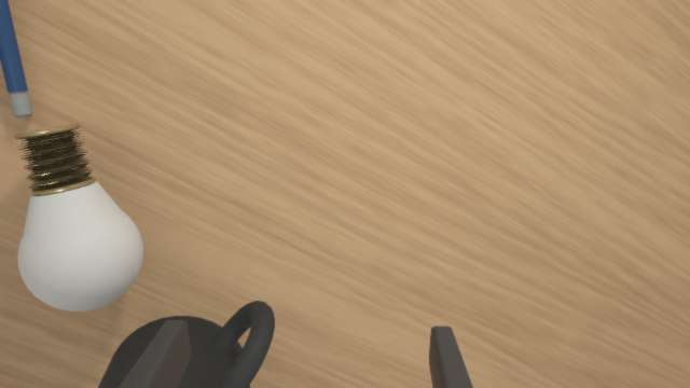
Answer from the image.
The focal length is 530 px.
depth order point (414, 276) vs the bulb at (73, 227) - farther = point (414, 276)
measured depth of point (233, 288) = 27.5 centimeters
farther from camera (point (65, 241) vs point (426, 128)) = point (426, 128)
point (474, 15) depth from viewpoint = 27.0 centimeters
